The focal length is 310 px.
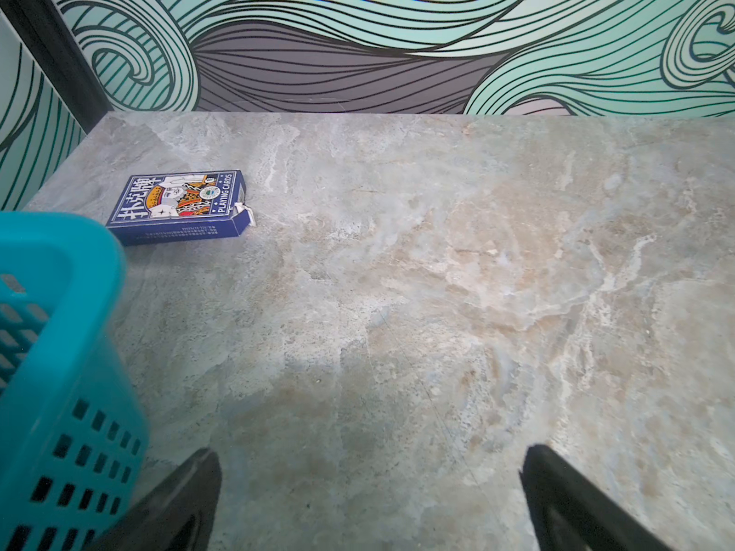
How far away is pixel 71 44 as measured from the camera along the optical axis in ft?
1.09

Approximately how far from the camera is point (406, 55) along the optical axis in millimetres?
339

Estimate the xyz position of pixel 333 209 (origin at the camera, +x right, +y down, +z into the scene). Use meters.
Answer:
(-0.029, -0.052, 0.263)

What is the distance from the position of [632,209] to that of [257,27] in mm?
400

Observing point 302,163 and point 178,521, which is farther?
point 302,163

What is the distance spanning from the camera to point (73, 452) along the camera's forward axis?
0.344 ft

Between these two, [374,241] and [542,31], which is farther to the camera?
[542,31]

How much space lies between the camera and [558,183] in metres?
0.29

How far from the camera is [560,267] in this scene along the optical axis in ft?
0.75

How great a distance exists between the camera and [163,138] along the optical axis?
1.084ft

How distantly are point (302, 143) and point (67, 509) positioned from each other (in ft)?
0.99

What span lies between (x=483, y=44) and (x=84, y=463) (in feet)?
1.43

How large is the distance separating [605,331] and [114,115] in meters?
0.52

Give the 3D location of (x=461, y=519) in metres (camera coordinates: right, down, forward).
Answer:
(0.045, 0.107, 0.144)

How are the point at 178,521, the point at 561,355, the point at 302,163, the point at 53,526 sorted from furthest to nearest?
the point at 302,163 → the point at 561,355 → the point at 53,526 → the point at 178,521

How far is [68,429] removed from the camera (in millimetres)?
102

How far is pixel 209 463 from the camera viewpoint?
0.09 metres

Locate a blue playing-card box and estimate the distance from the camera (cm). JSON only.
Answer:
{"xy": [179, 202], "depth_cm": 23.9}
